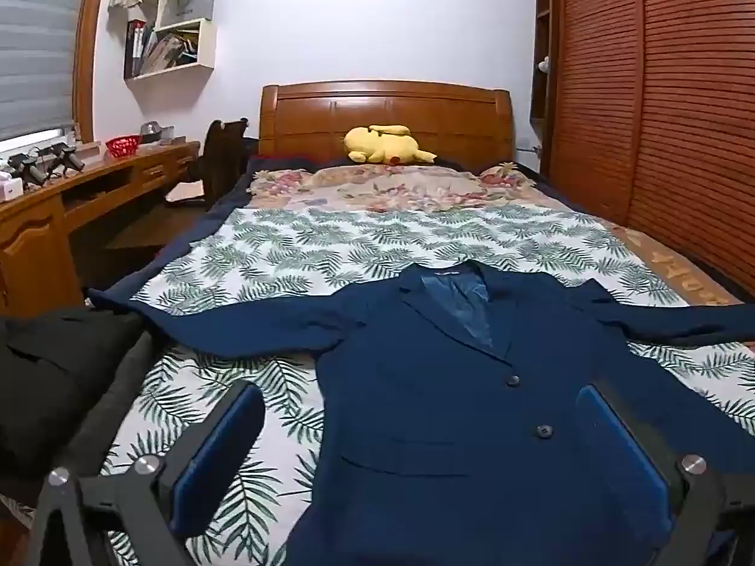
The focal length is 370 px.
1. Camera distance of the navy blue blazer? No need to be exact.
0.39 meters
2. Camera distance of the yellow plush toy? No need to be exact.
1.79 meters
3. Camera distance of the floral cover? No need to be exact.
1.58 meters
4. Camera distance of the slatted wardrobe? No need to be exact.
0.78 meters
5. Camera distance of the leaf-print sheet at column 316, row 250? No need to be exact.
0.89 meters
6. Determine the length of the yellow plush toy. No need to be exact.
0.38 meters
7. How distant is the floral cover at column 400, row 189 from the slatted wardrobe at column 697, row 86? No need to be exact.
1.24 meters
